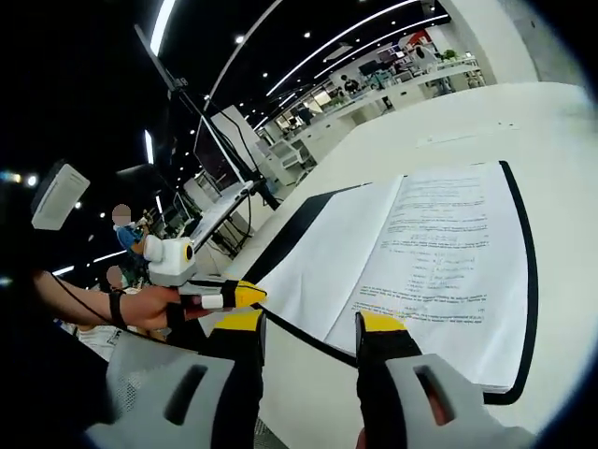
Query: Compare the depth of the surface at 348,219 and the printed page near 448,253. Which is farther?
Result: The surface at 348,219.
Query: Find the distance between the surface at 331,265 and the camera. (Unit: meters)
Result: 0.27 m.
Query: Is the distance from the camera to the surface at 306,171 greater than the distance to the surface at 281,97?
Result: Nope.
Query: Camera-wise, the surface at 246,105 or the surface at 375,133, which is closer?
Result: The surface at 375,133.
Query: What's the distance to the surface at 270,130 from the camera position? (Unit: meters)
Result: 4.92 m.
